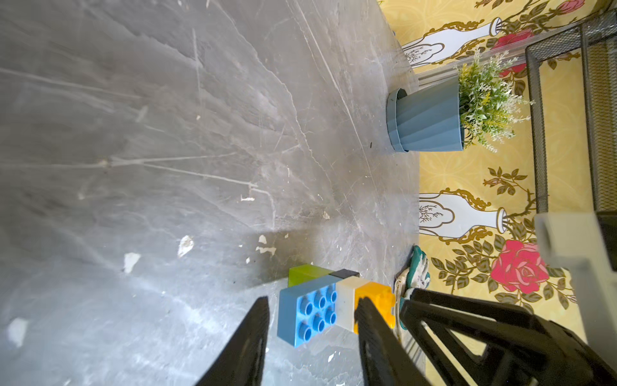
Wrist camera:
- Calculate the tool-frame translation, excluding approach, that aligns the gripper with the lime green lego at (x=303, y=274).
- Move the gripper 7 millimetres to the left and 78 millimetres down.
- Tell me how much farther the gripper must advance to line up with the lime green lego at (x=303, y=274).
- About 90 millimetres, forward only.
